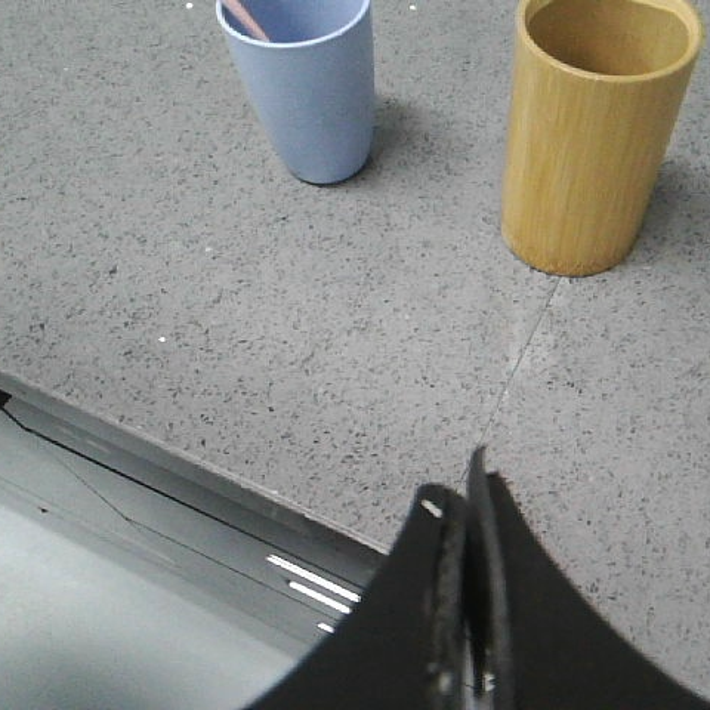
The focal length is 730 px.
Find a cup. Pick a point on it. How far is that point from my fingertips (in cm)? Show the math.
Where the fingertips would meet: pixel (468, 537), depth ≈ 11.7 cm
Cup: pixel (308, 77), depth ≈ 36.9 cm
Forward = object depth - fingertip depth = 36.9 - 11.7 = 25.2 cm
Right of the fingertips ≈ -7.4 cm
Down from the fingertips ≈ -16.3 cm
Straight-line distance = √(forward² + right² + down²) = √(25.2² + (-7.4)² + (-16.3)²) = 30.9 cm
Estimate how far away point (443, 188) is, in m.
0.448
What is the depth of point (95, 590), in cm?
106.7
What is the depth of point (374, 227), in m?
0.431
